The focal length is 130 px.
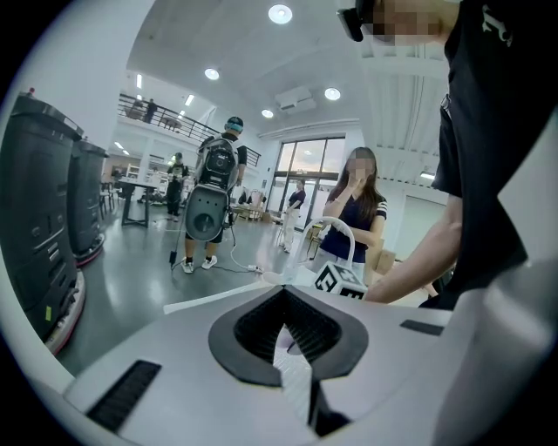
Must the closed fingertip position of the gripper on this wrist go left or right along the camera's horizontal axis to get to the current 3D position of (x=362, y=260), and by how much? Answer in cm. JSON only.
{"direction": "right", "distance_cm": 54.0}

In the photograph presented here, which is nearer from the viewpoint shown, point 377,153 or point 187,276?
point 187,276

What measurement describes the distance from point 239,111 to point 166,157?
3.940 metres

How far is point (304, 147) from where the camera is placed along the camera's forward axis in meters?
5.871

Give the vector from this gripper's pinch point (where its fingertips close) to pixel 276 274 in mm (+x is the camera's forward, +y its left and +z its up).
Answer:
(370, 23, -151)

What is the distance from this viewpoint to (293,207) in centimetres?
282.5

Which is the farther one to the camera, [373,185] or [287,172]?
[287,172]

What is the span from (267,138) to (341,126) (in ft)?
12.991

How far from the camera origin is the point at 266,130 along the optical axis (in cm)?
625.3

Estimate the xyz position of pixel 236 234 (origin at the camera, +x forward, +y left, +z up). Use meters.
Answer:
(2.970, 1.022, -0.317)

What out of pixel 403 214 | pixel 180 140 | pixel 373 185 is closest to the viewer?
pixel 373 185

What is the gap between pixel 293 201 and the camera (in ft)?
9.580

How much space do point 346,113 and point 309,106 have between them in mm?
1518

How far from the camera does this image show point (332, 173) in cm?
503.0

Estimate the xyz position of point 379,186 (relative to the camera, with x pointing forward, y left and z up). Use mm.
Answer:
(3730, -3299, 1148)

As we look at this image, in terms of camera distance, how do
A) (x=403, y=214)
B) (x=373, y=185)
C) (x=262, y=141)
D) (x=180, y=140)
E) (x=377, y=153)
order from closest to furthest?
(x=373, y=185) < (x=377, y=153) < (x=403, y=214) < (x=180, y=140) < (x=262, y=141)

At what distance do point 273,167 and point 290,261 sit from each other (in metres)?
5.612

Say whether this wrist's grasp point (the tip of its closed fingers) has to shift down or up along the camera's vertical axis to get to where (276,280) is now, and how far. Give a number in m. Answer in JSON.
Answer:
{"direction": "down", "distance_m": 0.163}

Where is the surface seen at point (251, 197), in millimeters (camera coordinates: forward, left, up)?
(6784, 1534, 1259)

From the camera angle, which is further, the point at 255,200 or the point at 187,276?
the point at 255,200

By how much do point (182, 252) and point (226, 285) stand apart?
2.739 feet

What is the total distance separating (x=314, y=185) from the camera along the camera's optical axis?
554.8 cm

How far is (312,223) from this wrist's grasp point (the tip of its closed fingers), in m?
0.423

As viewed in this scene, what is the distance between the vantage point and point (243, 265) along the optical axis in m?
1.641

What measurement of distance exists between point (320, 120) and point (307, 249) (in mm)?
5159

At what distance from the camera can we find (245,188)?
6.957 m

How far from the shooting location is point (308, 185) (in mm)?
5719
